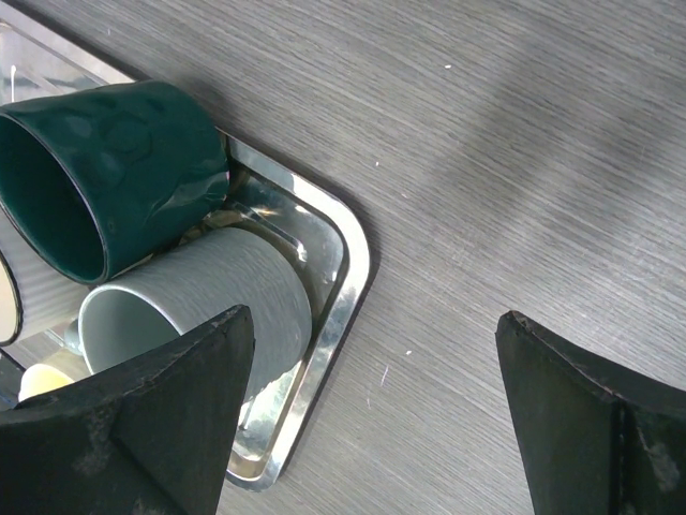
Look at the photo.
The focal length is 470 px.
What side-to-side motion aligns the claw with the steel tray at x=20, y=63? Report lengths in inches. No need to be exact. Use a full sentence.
I need to move sideways to line up with the steel tray at x=20, y=63, and the move is 10 in left.
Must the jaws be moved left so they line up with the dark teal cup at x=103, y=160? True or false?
True
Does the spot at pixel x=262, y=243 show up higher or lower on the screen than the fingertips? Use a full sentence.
In the 2D image, the spot at pixel x=262, y=243 appears higher than the fingertips.
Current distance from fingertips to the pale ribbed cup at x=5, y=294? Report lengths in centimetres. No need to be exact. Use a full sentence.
The gap from the gripper tips to the pale ribbed cup at x=5, y=294 is around 22 cm.
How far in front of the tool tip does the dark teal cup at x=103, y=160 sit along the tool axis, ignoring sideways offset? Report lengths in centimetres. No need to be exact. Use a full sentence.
To be level with the dark teal cup at x=103, y=160, the gripper must still advance 8 cm.
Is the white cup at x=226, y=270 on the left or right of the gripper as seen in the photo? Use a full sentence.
The lateral correction needed for the white cup at x=226, y=270 is to the left.
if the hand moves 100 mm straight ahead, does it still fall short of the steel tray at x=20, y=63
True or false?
True
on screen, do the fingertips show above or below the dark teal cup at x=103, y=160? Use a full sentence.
In the picture, the fingertips are below the dark teal cup at x=103, y=160.
